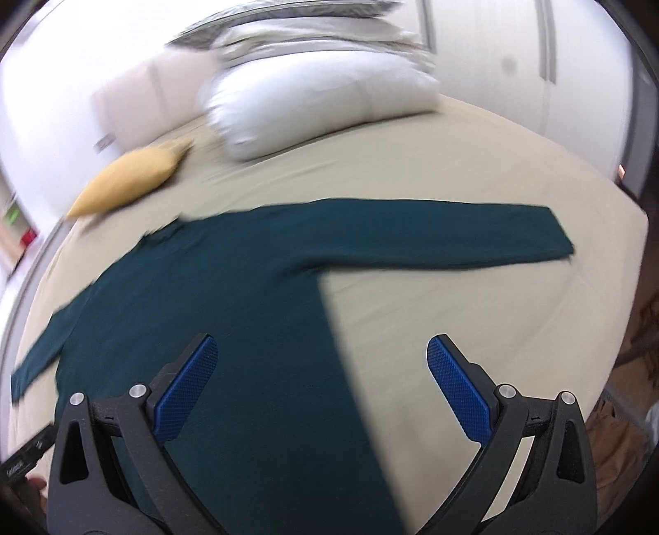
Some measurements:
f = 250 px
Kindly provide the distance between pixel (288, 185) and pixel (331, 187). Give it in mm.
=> About 79 mm.
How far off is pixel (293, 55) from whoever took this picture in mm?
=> About 421 mm.
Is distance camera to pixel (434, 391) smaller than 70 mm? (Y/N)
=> N.
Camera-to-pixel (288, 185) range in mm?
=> About 412 mm.
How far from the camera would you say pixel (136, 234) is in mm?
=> About 426 mm.
